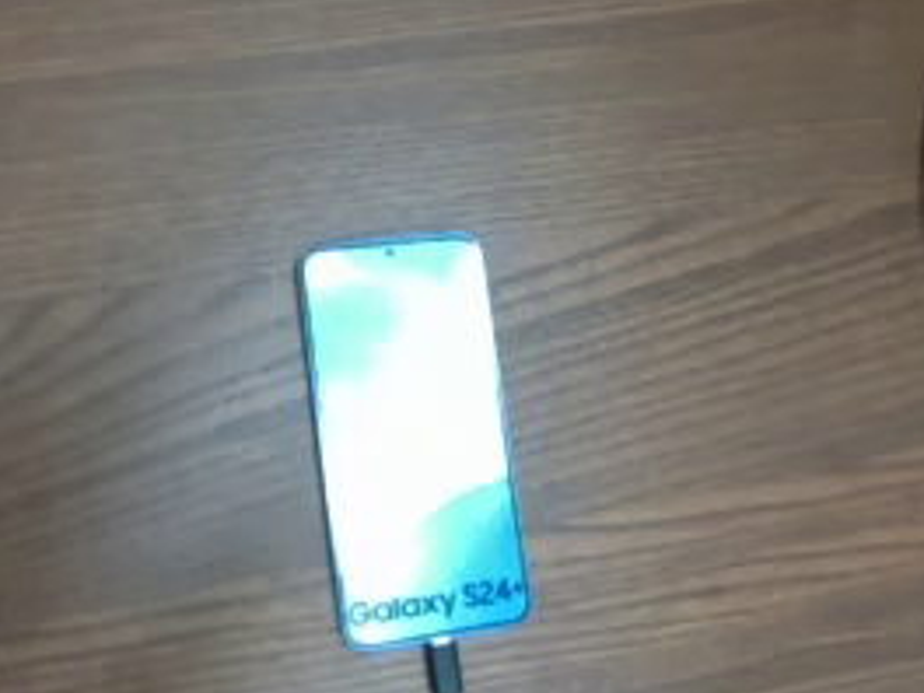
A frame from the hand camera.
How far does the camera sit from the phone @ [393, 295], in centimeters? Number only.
46.2
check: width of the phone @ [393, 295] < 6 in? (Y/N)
Y.
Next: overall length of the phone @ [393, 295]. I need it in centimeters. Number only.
15.8
